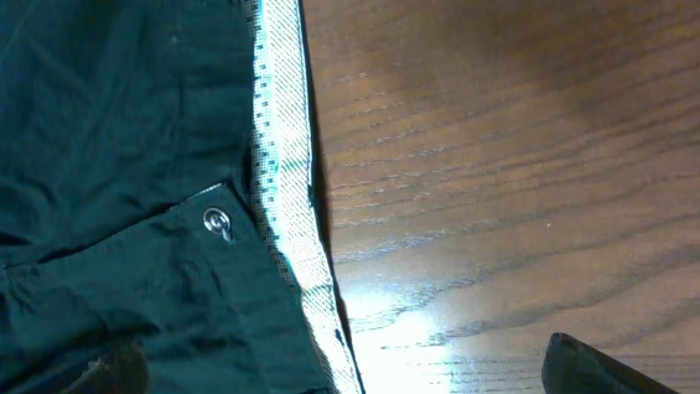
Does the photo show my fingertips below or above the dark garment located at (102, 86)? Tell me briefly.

In the photo, the fingertips are below the dark garment located at (102, 86).

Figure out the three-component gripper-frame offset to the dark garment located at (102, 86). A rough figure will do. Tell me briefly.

14 centimeters left, 5 centimeters up and 18 centimeters forward.

